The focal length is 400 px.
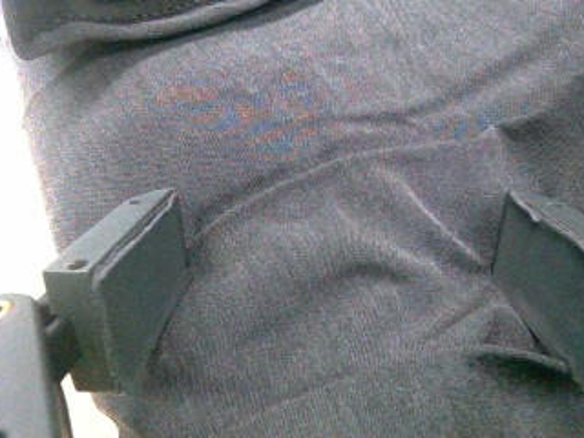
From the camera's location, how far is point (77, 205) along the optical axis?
117 millimetres

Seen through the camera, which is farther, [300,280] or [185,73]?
[185,73]

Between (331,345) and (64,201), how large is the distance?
0.087 meters

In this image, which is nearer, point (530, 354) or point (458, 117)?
point (530, 354)

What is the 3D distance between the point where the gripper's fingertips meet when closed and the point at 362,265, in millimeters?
21

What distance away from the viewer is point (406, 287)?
0.111 metres

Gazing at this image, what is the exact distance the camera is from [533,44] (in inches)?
6.27

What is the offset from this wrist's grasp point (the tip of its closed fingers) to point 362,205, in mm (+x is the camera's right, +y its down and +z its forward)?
(11, 0, 17)

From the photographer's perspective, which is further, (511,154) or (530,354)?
(511,154)

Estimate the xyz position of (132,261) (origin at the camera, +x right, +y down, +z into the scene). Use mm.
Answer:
(-31, 8, 80)

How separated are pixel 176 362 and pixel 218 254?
0.030m

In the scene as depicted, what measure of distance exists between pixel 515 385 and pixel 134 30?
0.167 meters

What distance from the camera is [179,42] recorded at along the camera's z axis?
155 millimetres

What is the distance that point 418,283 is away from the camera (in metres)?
0.112

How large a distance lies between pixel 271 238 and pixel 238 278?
1.6 cm

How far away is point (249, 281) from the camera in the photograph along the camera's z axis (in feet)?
0.345

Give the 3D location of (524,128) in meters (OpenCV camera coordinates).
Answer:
(0.085, -0.033, 0.139)

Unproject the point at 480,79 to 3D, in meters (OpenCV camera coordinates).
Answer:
(0.075, -0.056, 0.153)

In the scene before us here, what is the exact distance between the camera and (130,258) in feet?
0.259

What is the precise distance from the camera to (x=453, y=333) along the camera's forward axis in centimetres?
10.2

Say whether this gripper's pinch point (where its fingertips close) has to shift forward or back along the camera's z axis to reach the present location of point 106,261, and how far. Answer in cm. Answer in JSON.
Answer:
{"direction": "back", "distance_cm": 3.3}

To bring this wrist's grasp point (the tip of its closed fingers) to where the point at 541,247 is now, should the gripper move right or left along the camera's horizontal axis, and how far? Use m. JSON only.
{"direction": "right", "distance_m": 0.042}

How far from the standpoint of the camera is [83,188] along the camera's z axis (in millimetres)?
120

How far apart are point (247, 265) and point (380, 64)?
102 millimetres

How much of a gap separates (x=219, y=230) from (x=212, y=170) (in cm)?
2.0
